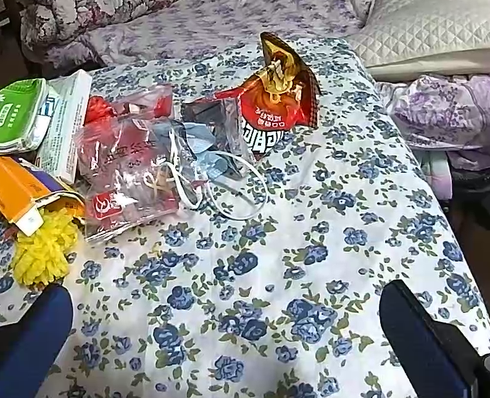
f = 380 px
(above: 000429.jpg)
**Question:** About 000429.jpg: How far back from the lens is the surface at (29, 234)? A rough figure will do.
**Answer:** Depth: 20 cm.

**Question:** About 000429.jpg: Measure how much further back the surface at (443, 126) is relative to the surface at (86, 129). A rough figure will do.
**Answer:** Estimated 21 cm.

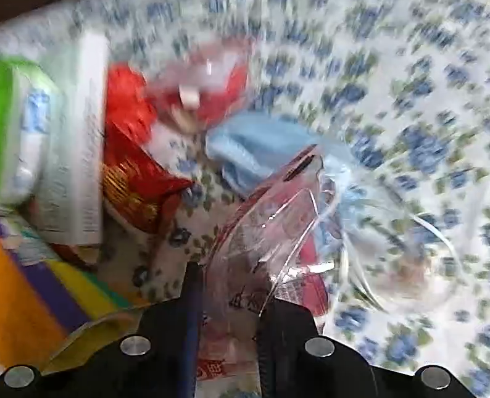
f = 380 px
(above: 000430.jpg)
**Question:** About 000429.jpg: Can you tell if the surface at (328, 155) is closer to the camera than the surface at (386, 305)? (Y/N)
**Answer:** N

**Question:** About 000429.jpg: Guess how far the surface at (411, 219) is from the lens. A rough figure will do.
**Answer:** Approximately 23 cm.

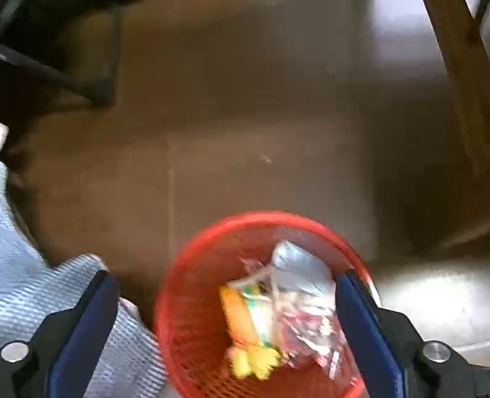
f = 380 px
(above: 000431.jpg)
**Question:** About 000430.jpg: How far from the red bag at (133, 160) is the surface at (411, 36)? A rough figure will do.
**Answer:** It comes to 19 cm.

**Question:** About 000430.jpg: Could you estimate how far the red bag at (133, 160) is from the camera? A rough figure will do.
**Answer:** It's 17 cm away.

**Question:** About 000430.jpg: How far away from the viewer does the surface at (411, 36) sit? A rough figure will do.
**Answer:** Around 21 cm.

